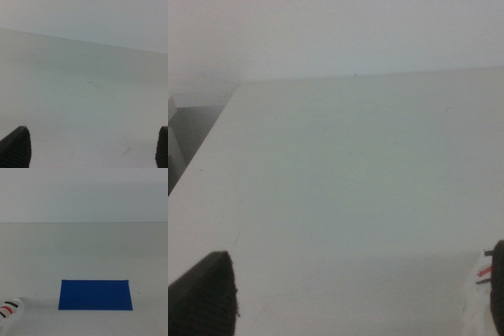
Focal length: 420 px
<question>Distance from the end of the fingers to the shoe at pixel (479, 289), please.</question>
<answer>That's about 18.9 cm.</answer>
